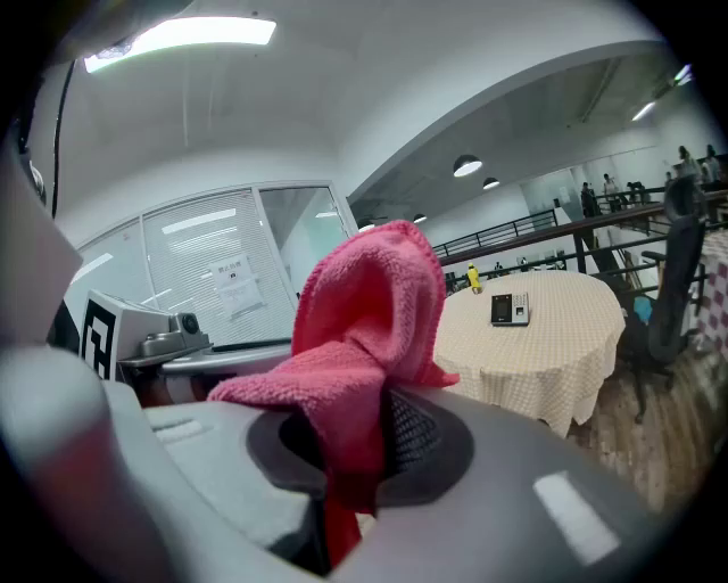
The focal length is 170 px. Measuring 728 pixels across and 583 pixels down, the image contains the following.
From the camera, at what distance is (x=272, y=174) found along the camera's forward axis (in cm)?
163.9

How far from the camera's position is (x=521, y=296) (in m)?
0.572

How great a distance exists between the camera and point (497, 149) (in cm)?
366.6

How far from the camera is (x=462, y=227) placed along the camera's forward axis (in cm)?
648.1

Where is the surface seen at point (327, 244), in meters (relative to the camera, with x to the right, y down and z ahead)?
(-0.464, -0.540, 2.055)

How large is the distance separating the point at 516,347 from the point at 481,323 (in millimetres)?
252

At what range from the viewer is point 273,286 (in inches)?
59.88

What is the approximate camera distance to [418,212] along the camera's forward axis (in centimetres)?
682.0

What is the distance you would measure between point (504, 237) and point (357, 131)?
21.912ft

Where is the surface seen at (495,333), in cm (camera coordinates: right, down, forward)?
(54.7, 18.9, 60.6)

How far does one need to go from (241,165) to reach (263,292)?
1475 mm

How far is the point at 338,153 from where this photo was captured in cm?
210.1

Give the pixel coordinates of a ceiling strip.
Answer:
(183, 32)

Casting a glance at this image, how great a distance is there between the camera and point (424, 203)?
6.385 meters

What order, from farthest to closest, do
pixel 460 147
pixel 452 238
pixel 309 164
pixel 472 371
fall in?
pixel 452 238 > pixel 460 147 > pixel 309 164 > pixel 472 371

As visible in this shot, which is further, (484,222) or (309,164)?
(484,222)

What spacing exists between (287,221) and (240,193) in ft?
1.931

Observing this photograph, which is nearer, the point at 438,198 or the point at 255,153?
the point at 255,153
